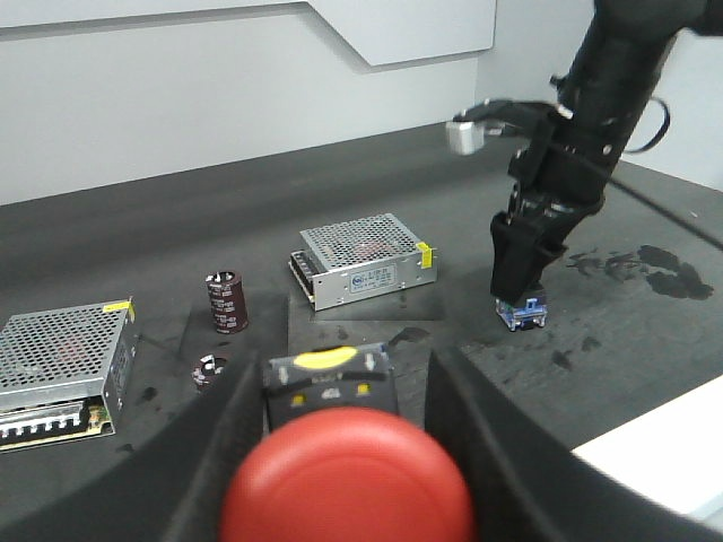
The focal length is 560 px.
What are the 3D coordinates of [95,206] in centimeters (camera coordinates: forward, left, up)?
(81.4, 36.0, 5.9)

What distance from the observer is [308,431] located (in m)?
0.091

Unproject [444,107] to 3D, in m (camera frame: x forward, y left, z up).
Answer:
(1.103, -0.196, 0.274)

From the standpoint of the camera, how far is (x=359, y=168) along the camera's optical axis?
89.0 cm

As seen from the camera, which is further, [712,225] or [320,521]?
[712,225]

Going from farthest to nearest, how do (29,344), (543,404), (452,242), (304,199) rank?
1. (304,199)
2. (452,242)
3. (29,344)
4. (543,404)

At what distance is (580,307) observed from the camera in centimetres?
51.7

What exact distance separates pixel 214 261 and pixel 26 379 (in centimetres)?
25.5

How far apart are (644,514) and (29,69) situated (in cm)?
90.3

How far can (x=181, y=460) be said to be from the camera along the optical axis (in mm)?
77

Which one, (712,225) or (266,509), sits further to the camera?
(712,225)

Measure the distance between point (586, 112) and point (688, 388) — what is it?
8.61 inches

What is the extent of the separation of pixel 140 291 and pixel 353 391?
1.720ft

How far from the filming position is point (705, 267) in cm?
56.8

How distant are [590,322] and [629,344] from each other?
0.128 feet

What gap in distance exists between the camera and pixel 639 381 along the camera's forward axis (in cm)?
42.6

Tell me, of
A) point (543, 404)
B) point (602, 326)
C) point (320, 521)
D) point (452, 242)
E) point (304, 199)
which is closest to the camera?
point (320, 521)

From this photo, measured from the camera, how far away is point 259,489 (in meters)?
0.085

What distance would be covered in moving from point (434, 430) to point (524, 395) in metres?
0.336

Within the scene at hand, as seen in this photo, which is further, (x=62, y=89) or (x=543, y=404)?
(x=62, y=89)

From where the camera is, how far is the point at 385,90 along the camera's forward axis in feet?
3.384

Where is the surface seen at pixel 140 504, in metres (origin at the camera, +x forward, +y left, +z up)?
(0.066, 0.024, -0.030)

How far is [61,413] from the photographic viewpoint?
399mm
